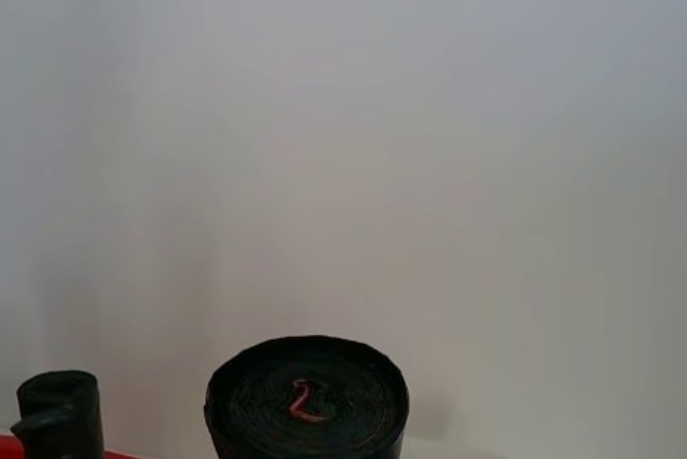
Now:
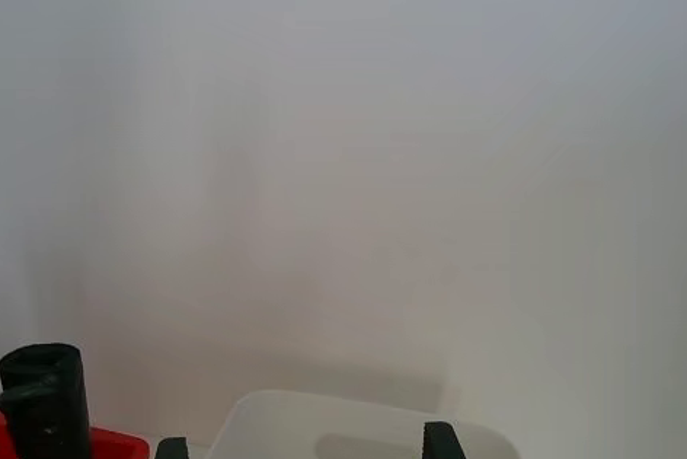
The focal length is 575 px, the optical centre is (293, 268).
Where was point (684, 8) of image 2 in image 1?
[681, 45]
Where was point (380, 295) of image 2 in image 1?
[388, 321]
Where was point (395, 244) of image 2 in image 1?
[402, 271]
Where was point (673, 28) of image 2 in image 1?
[671, 64]
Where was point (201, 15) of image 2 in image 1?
[214, 50]
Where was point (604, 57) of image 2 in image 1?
[605, 92]
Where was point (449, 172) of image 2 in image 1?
[455, 202]
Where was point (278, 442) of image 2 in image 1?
out of view
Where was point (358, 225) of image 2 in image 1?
[367, 252]
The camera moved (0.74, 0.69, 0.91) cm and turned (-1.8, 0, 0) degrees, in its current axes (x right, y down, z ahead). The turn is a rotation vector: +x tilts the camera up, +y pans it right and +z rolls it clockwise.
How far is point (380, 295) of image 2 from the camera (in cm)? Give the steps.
In image 1: (388, 321)
Lens distortion: small
Corrected for the turn = (388, 321) rotated by (1.8, 0, 0) degrees = (388, 303)
Disparity in x = 388 - 380 = 8 px, too small to triangulate
Depth by eye ~ 45.4 cm
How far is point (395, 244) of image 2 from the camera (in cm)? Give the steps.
In image 1: (402, 271)
Lens distortion: small
Corrected for the turn = (402, 271) rotated by (1.8, 0, 0) degrees = (402, 253)
Disparity in y = 253 - 244 = 9 px, too small to triangulate
Depth by eye ~ 43.8 cm
